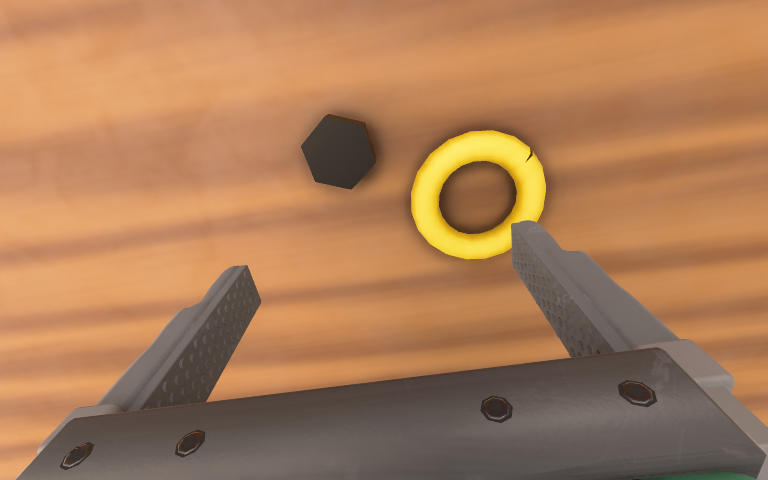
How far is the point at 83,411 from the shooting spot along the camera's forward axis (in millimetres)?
84

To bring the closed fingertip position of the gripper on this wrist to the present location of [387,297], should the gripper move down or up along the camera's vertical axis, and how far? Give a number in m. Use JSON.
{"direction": "down", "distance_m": 0.028}

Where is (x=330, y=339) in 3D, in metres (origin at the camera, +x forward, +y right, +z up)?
(0.257, -0.039, -0.072)

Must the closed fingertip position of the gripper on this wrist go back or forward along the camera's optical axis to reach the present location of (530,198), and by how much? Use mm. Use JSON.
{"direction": "forward", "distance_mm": 42}

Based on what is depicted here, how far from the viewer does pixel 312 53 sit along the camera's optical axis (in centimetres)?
17.9

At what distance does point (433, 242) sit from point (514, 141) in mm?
69

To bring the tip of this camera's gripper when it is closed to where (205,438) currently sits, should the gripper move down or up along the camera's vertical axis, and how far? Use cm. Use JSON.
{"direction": "down", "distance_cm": 2.3}

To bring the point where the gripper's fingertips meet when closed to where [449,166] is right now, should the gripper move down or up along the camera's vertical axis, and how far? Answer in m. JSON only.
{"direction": "up", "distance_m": 0.049}

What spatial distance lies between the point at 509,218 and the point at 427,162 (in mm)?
59

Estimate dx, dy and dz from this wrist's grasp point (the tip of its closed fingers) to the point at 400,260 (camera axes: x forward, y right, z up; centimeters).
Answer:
(7.6, 1.3, -0.3)

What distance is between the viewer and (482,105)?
0.617 feet

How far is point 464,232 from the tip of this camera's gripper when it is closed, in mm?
86

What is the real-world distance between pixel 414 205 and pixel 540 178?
0.068 m

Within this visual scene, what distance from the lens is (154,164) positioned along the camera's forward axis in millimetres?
204

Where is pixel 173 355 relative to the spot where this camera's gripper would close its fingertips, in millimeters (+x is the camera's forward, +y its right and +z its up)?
(-49, -59, -23)

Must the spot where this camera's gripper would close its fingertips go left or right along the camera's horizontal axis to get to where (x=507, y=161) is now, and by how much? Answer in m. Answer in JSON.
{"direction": "right", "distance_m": 0.067}

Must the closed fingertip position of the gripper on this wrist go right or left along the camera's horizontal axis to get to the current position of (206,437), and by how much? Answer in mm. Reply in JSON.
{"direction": "left", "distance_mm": 28}

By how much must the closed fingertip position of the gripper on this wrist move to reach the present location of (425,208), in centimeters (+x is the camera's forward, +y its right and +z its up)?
(4.4, 2.5, 2.8)

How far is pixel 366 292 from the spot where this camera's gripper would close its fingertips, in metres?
0.091

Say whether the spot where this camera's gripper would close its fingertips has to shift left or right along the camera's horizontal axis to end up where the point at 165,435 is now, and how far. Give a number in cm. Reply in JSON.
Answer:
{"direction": "left", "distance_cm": 3.6}
